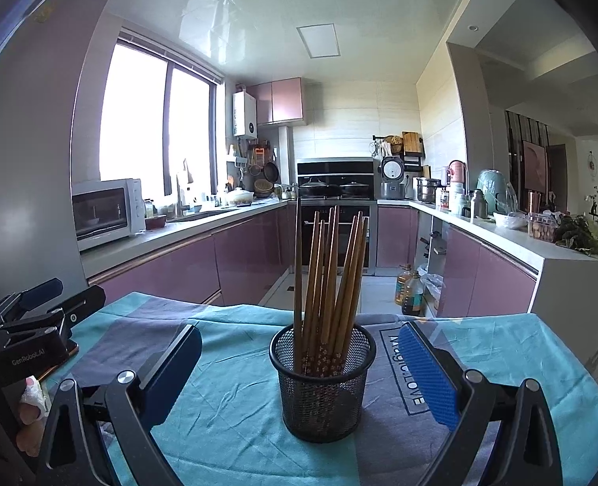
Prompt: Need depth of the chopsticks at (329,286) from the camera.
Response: Roughly 21.8 centimetres

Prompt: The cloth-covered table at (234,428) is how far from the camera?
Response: Roughly 18.3 centimetres

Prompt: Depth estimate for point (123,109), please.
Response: Roughly 109.7 centimetres

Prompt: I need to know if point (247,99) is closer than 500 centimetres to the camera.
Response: Yes

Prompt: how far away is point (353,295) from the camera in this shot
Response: Roughly 21.7 centimetres

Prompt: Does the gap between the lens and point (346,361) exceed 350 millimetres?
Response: No

